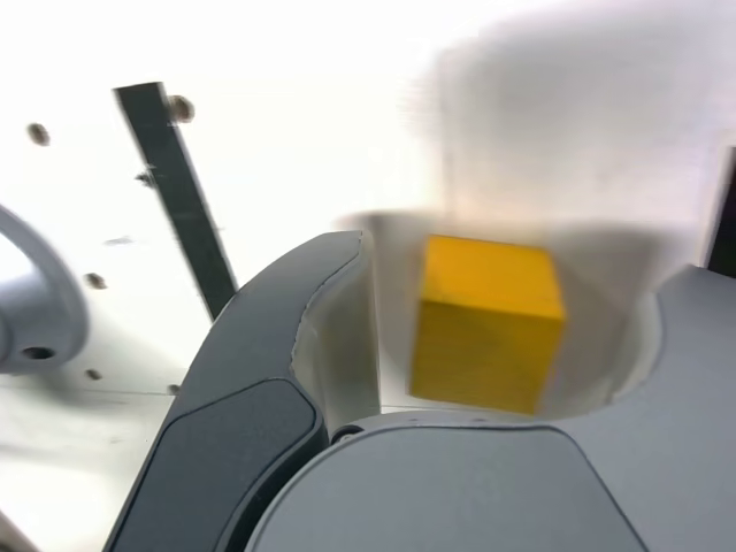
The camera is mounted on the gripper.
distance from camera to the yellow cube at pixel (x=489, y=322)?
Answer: 12.6 cm
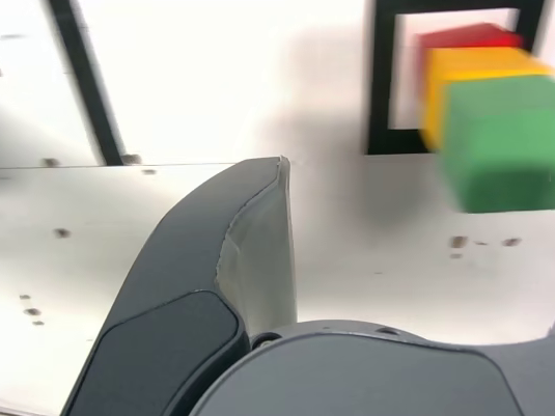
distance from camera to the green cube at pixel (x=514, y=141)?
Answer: 13.8 cm
